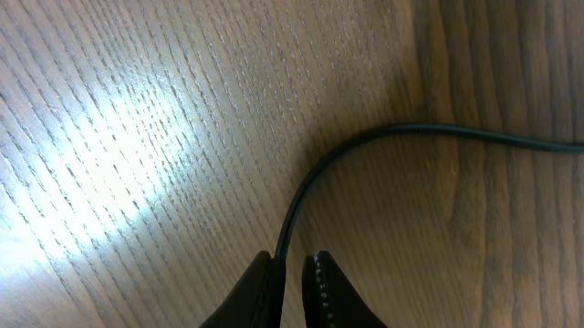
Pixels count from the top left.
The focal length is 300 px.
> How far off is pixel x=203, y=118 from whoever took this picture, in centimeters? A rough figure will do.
12 cm
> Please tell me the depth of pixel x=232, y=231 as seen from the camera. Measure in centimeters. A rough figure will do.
14 cm
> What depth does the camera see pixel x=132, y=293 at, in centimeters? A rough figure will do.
14 cm
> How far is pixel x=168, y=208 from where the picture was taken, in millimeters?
132 mm
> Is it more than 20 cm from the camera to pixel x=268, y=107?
no
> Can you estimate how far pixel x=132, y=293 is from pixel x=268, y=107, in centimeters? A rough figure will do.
11 cm
